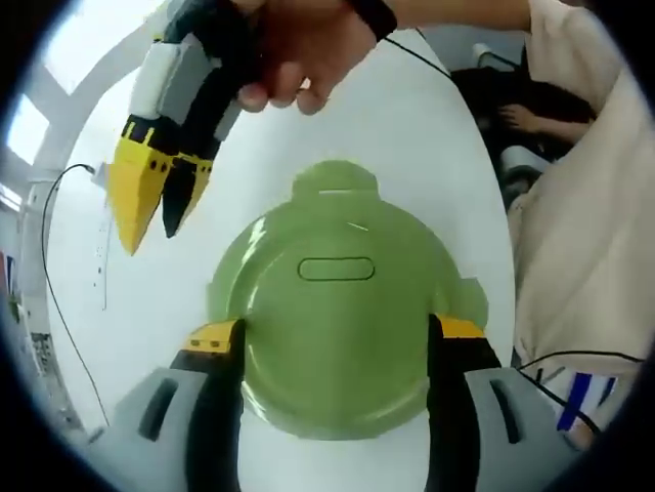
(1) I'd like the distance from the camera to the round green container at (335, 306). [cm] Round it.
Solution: 11 cm.
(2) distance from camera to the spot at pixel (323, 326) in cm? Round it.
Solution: 11 cm.
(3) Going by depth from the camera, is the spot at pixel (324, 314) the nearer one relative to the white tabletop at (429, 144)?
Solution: Yes.
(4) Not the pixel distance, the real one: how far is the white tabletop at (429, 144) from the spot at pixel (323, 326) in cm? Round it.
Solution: 23 cm.
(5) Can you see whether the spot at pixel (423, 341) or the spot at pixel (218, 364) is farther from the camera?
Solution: The spot at pixel (423, 341).
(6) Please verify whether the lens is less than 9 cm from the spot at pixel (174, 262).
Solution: No.
